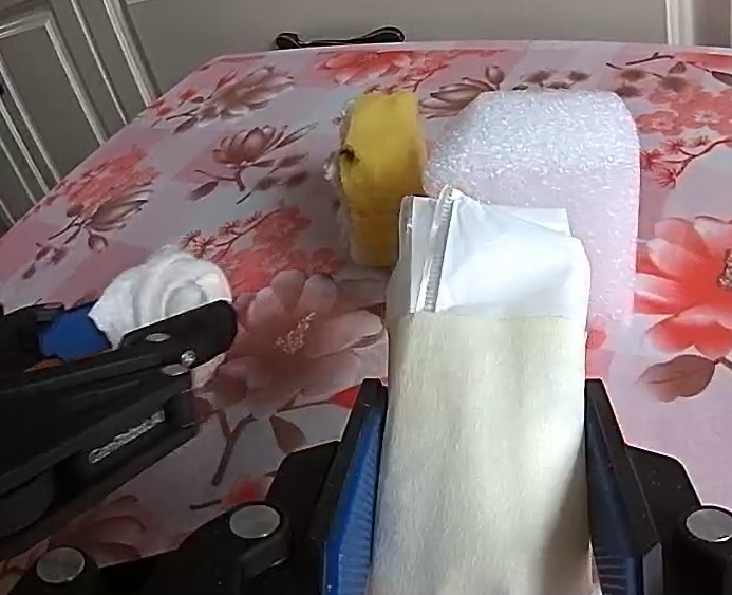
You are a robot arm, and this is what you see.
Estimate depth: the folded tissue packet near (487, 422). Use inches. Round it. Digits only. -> 4
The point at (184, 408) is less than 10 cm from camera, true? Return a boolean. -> False
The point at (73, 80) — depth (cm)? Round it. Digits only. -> 78
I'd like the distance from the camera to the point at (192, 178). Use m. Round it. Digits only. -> 0.38
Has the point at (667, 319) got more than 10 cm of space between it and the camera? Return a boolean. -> True
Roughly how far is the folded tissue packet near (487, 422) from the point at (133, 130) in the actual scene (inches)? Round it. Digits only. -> 18
